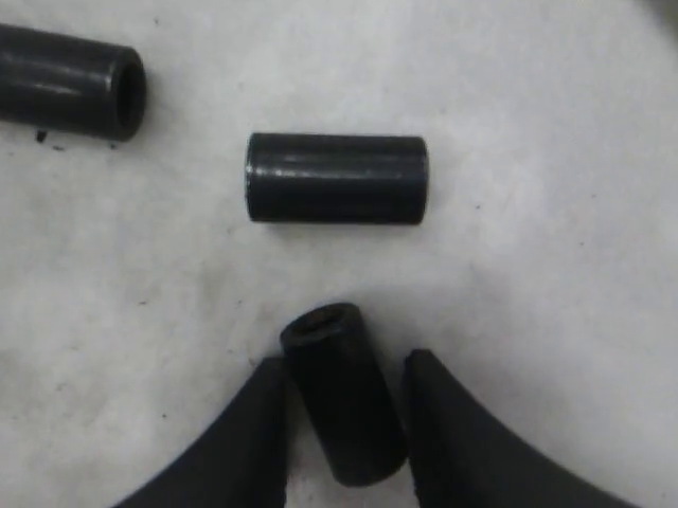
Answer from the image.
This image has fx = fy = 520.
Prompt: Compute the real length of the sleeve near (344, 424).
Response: about 36 mm

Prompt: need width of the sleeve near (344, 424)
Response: about 17 mm

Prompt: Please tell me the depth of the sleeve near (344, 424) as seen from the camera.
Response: about 102 mm

